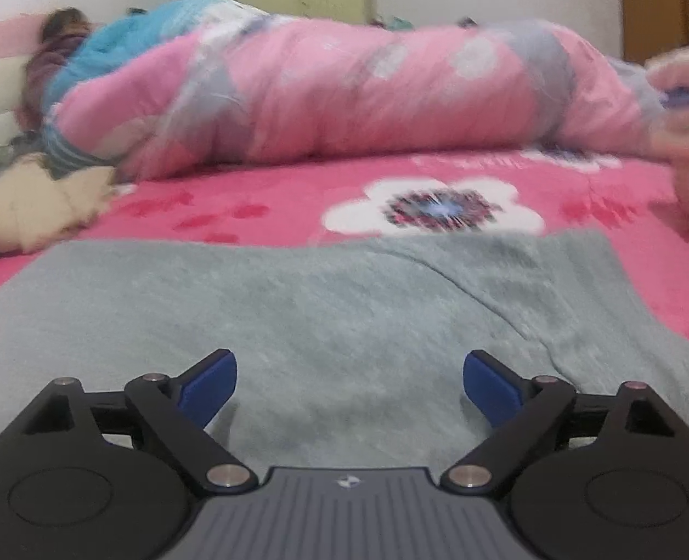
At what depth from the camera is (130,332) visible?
225 mm

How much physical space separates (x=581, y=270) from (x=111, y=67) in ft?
2.832

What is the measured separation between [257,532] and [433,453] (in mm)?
89

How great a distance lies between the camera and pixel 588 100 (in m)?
0.646

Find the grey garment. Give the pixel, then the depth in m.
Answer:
(342, 304), 0.225 m

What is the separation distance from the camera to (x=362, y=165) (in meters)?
0.629

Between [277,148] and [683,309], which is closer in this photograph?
[683,309]

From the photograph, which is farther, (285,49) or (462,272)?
(285,49)

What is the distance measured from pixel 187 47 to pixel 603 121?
790mm

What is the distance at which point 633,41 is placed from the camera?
64.21 inches

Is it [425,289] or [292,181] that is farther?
[292,181]

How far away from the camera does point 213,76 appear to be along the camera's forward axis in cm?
58.1

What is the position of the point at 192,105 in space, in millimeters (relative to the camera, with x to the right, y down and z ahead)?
(-246, -278, 585)

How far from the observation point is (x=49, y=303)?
0.257 m

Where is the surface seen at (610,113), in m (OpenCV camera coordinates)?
(0.529, -0.327, 0.641)

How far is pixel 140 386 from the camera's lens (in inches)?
3.37

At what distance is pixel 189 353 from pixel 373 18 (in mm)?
2381

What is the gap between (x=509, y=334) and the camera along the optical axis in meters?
0.182
